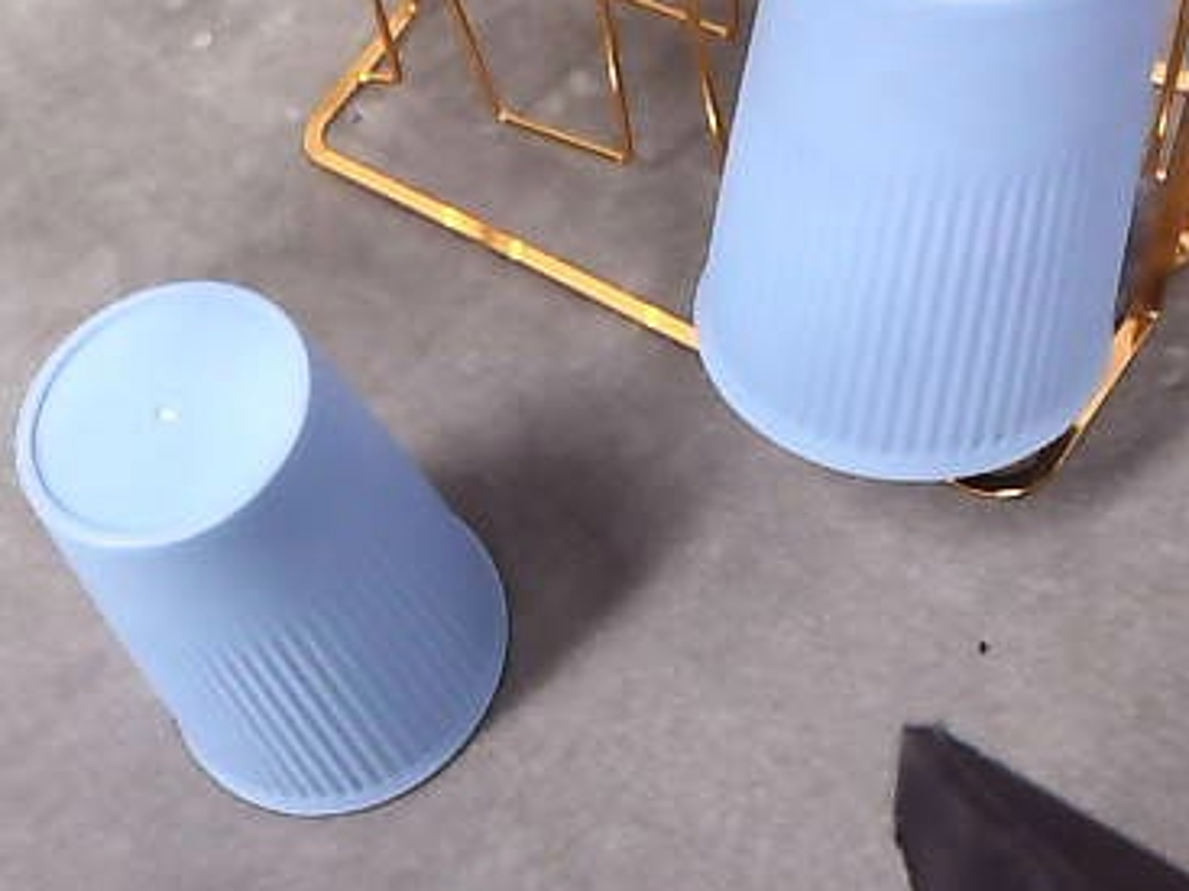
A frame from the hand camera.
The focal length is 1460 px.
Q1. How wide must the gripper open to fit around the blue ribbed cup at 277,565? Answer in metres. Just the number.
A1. 0.06

